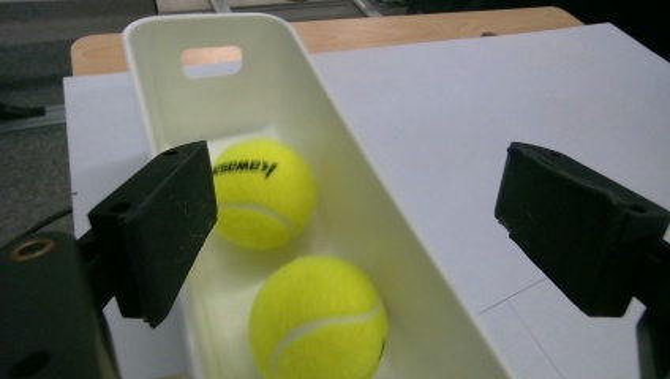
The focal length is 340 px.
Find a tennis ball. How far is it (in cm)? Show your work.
Location: (316, 319)
Opposite edges: (250, 317), (386, 317)
Span in the image = 386 - 250 = 136 px
Actual span ≈ 6.4 cm
Depth = focal length · actual span / span in the image = 340 · 6.4 / 136 = 16.0 cm
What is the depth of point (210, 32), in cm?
22.2
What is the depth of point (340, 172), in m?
0.195
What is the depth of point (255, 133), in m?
0.287
